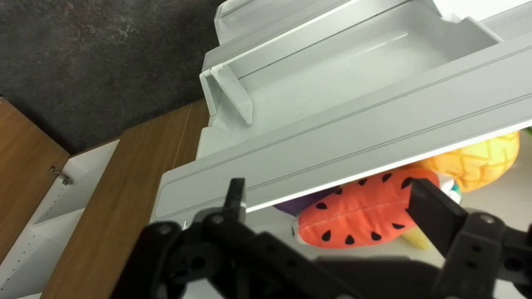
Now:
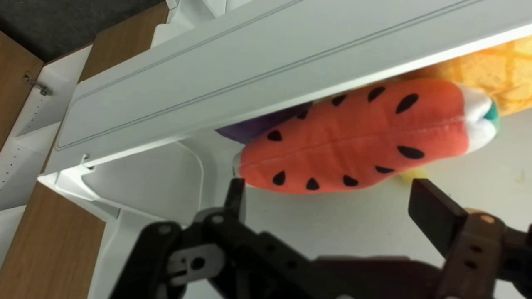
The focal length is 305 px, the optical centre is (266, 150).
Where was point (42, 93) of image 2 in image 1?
[64, 182]
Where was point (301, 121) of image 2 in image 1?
[339, 195]
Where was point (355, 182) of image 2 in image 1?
[379, 237]
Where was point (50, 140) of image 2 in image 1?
[71, 226]
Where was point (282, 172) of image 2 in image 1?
[329, 231]
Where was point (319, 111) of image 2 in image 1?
[350, 188]
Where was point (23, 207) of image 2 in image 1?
[38, 293]
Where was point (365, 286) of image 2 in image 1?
on the gripper
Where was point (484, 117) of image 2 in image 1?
[451, 189]
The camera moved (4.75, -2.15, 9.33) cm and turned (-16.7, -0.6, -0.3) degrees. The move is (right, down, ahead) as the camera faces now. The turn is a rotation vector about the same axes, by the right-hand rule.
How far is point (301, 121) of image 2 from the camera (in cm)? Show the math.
In image 1: (339, 195)
Lens distortion: small
Without the rotation = (339, 195) rotated by (16.7, 0.6, 0.3) degrees = (342, 106)
Shift in x = 342 - 301 = 41 px
Pixels from centre = 342 - 266 = 76 px
Depth = (focal length · move right - pixels from centre · move ahead) / shift = (305 · 4.75 - 76 · 9.33) / 41 = (1448.75 - 709.08) / 41 = 739.67 / 41 = 18.0 cm
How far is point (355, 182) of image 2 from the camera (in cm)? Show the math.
In image 1: (379, 237)
Lens distortion: small
Without the rotation = (379, 237) rotated by (16.7, 0.6, 0.3) degrees = (378, 147)
Shift in y = 147 - 182 = -35 px
Pixels from centre = 147 - 150 = -3 px
Depth = (focal length · move down - pixels from centre · move ahead) / shift = (305 · (-2.15) - (-3) · 9.33) / (-35) = (-655.75 - (-27.99)) / (-35) = -627.76 / (-35) = 17.9 cm
